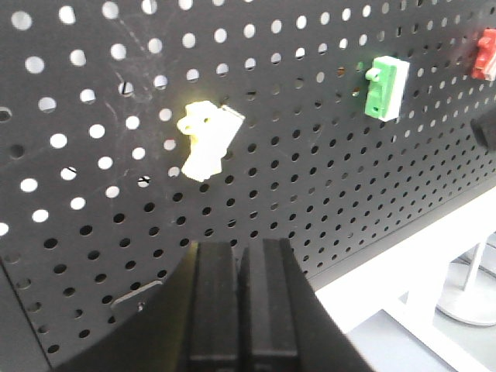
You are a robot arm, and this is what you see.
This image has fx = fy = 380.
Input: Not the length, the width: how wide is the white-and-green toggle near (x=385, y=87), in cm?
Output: 2.1 centimetres.
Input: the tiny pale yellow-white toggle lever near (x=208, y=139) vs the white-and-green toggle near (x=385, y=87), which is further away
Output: The white-and-green toggle.
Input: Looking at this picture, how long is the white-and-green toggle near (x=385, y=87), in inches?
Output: 1.5 inches.
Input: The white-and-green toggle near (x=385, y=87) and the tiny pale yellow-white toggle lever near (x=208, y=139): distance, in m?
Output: 0.123 metres.
